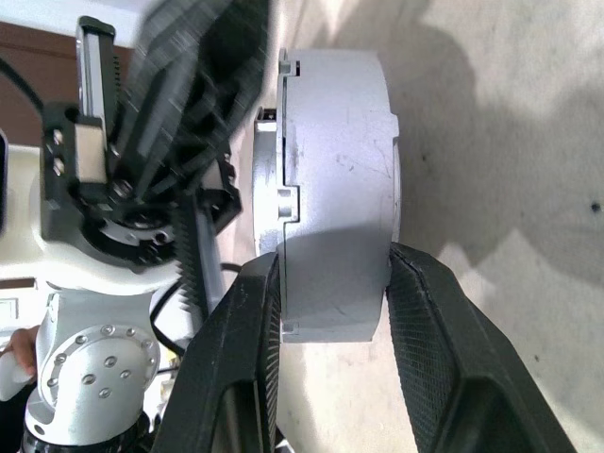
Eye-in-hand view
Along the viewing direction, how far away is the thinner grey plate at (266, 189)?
92 mm
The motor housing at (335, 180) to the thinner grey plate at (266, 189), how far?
17 mm
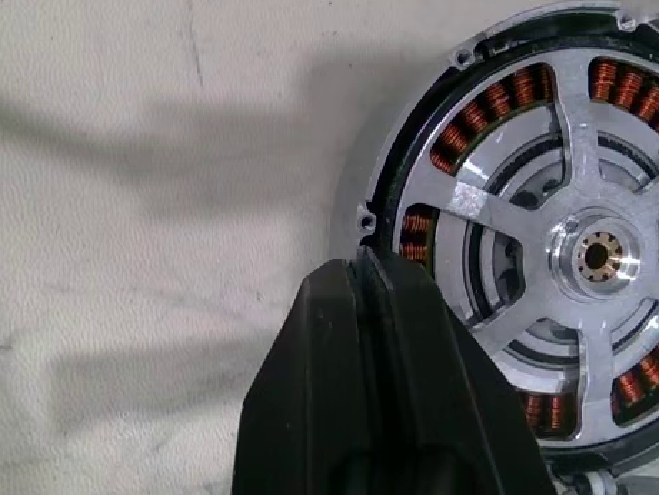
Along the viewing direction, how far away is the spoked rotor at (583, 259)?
125 mm
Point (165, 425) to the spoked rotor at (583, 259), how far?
98 mm
